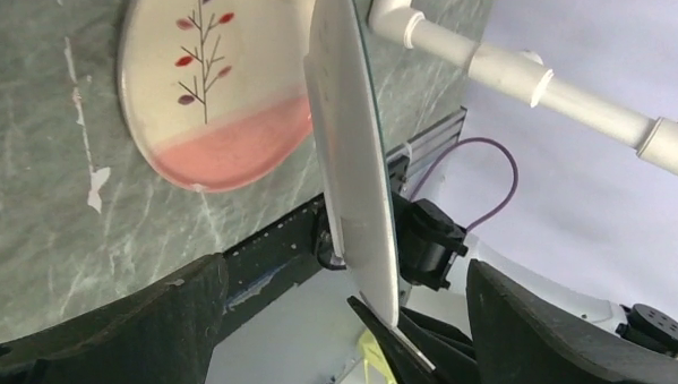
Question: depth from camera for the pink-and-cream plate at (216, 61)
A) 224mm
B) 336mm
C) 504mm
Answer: B) 336mm

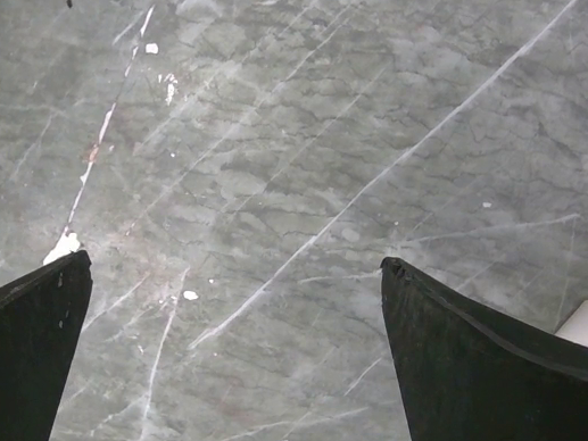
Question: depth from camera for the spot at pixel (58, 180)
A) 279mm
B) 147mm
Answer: A) 279mm

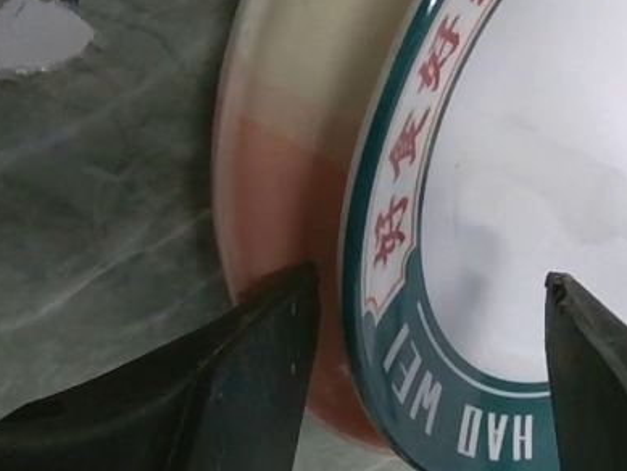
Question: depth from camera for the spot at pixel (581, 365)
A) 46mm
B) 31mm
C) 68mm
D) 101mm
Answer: D) 101mm

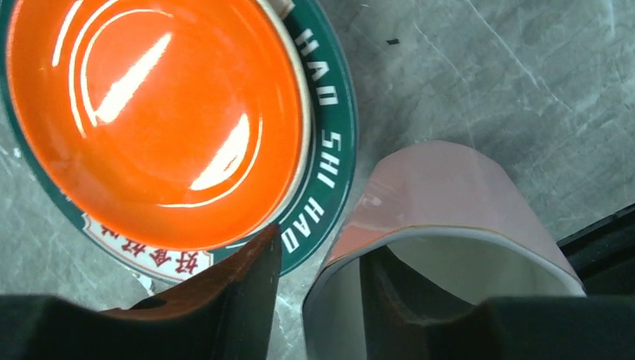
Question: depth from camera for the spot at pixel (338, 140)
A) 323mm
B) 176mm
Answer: B) 176mm

